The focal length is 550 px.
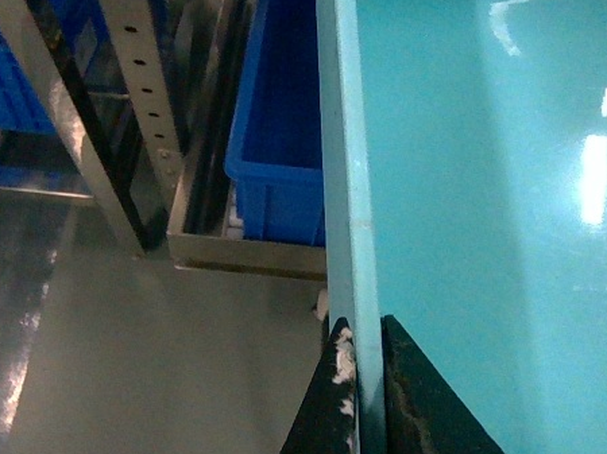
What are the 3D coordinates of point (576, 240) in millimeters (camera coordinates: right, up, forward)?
(99, -5, 196)

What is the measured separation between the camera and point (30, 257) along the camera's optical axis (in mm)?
1020

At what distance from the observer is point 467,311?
18.4cm

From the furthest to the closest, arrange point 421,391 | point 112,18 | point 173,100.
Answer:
point 173,100
point 112,18
point 421,391

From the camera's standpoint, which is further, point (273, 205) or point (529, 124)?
point (273, 205)

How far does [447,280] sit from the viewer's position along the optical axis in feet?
0.613

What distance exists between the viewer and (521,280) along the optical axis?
190 mm

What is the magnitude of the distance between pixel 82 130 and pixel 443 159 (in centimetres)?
59.5

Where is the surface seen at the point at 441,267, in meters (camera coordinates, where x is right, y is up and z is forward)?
(0.048, -0.014, 0.188)

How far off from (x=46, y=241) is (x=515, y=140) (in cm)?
100.8

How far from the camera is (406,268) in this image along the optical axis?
18.6cm

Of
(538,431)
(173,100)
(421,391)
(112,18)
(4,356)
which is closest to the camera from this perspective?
(421,391)

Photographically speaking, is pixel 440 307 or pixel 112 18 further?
pixel 112 18

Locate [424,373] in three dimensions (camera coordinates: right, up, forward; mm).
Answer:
(17, -21, 79)

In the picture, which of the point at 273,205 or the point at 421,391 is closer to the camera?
the point at 421,391

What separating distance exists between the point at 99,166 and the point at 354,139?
746 mm

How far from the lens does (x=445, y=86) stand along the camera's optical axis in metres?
0.207

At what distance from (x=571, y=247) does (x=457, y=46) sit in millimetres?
88

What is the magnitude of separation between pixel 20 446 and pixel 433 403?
988 millimetres

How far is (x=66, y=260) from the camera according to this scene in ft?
3.353

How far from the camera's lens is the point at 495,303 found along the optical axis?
18.7 centimetres

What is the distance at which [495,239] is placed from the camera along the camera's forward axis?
0.193 meters
